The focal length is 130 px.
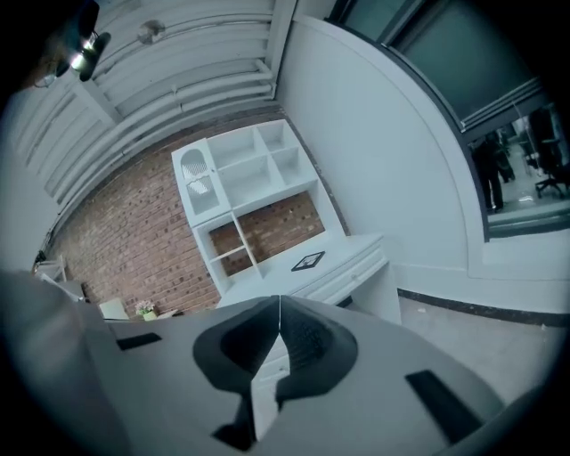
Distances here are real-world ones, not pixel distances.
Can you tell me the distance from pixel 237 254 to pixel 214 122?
149.9 centimetres

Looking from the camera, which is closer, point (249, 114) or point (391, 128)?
point (391, 128)

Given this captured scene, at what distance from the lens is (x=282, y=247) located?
1.215m

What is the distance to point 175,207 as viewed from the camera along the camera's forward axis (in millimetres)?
1045

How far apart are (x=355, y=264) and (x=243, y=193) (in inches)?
38.87

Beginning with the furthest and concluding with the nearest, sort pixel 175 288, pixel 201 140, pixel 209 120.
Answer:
pixel 209 120 → pixel 175 288 → pixel 201 140

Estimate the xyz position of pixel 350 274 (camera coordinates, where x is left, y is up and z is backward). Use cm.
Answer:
(-32.8, -21.4, -58.5)

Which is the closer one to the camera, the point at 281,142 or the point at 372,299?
the point at 372,299

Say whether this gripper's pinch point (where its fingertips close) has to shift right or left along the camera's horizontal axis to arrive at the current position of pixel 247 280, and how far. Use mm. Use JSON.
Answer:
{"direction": "left", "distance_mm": 249}

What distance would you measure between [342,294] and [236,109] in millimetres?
2073

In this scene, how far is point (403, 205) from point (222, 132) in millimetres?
1785

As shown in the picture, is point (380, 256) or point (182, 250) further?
point (182, 250)

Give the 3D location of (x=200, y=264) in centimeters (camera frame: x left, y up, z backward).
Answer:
(70.5, -29.6, -105.2)

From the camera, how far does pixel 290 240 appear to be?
1236mm

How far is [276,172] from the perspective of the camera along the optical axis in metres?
0.951

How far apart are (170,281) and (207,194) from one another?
0.878 m

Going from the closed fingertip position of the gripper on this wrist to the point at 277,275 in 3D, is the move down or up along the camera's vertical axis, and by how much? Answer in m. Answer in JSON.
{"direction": "down", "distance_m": 0.228}

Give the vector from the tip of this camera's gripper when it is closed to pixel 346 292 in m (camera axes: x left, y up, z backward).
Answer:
(-0.313, -0.245, -0.465)

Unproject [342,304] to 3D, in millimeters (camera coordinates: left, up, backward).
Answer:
(-634, -775, -1233)

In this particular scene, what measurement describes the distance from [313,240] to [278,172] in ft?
2.101

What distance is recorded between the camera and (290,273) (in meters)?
0.740

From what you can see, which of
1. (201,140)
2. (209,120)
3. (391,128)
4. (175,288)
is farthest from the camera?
(209,120)

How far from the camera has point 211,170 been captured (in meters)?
0.833

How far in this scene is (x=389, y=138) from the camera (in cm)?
59.7

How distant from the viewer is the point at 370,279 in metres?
0.861

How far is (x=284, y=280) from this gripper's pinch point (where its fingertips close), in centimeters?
60.4

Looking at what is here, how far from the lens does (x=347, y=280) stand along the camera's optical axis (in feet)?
1.902
